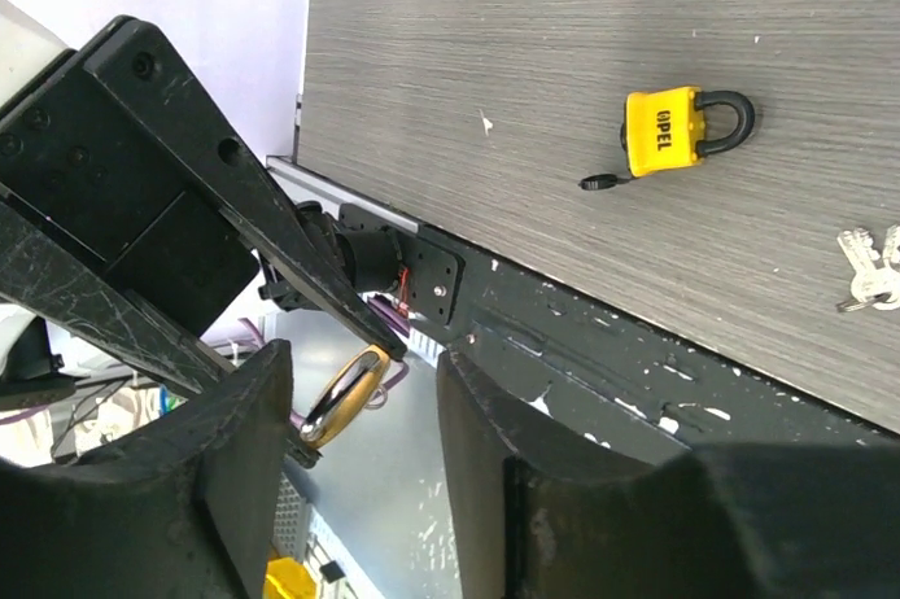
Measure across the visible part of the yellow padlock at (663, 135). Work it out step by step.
True span ≈ 4.4 cm
Opposite edges: (652, 93), (672, 169)
Span in pixels = √((672 − 652)² + (169 − 93)²) = 79 px
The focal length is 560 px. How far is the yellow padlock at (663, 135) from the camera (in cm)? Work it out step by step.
Distance = focal length × true span / span in pixels = 560 × 4.4 / 79 = 31.2 cm
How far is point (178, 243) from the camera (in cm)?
19.2
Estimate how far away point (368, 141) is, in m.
0.60
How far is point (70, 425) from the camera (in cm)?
73.3
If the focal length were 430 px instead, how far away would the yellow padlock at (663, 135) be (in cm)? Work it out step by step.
Distance = focal length × true span / span in pixels = 430 × 4.4 / 79 = 23.9 cm
